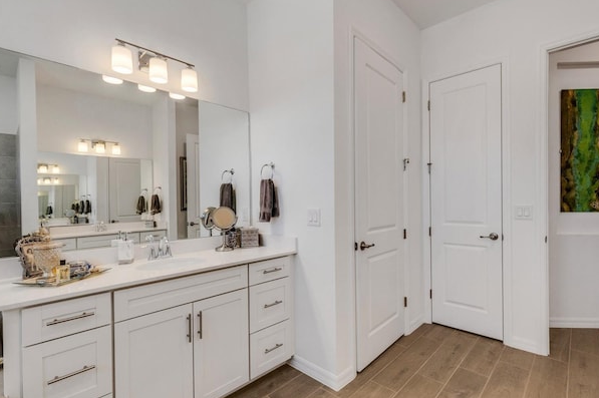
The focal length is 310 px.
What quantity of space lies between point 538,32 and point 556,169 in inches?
47.9

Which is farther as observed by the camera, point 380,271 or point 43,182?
point 380,271

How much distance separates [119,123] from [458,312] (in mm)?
3113

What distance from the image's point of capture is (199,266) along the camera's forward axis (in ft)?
5.64

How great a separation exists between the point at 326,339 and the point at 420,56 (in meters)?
2.70

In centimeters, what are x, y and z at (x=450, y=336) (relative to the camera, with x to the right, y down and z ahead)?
(133, 121, 263)

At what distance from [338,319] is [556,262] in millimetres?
2242

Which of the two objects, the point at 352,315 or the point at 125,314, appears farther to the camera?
the point at 352,315

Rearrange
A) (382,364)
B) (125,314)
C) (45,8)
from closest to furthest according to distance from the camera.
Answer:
(125,314) < (45,8) < (382,364)

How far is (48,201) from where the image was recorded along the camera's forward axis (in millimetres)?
1731

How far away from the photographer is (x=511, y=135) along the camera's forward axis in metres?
2.44

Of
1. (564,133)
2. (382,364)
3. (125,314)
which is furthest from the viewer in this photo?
(564,133)

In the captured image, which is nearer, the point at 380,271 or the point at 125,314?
the point at 125,314

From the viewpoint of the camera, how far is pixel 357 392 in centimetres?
191

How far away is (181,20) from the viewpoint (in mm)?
2244

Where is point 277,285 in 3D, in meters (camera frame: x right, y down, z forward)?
(-0.15, 0.59, 2.09)

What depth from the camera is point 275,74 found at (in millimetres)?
2395

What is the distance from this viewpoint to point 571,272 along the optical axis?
2714 millimetres

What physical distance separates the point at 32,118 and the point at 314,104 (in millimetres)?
1608

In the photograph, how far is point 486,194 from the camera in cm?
258

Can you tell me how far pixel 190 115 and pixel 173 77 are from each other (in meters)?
0.28

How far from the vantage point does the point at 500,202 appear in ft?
8.20

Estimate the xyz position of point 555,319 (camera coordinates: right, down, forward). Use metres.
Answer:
(2.37, 1.11, 2.75)
